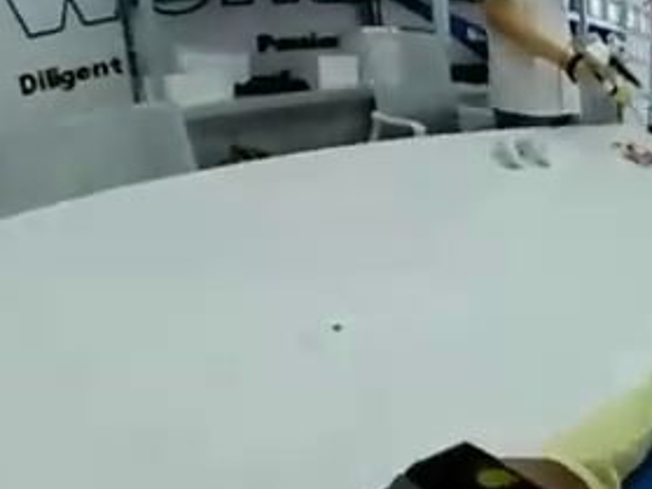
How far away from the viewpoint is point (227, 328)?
1.595 feet

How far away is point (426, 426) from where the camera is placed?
372mm

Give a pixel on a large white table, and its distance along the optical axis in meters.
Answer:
[309, 291], 0.555 meters

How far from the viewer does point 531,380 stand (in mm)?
423

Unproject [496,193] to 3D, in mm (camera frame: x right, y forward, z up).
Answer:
(319, 877, 99)

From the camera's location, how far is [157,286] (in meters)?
0.561

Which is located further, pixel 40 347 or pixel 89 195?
pixel 89 195

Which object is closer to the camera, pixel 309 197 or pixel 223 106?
pixel 309 197

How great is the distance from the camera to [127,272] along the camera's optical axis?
0.594 metres

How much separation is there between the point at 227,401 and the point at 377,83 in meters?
1.975

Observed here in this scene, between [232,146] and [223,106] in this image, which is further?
[232,146]

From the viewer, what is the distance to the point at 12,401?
36.9cm

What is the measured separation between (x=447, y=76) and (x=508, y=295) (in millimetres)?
2068

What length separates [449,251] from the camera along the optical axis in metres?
0.653

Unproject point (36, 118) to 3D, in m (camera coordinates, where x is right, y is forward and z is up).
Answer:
(-1.391, 2.120, 0.683)

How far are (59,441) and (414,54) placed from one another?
2.318 metres

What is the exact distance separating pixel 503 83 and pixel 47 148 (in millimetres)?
1357

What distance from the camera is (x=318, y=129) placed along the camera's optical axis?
9.112 ft

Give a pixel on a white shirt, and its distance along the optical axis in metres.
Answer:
[529,1], 1.365 metres
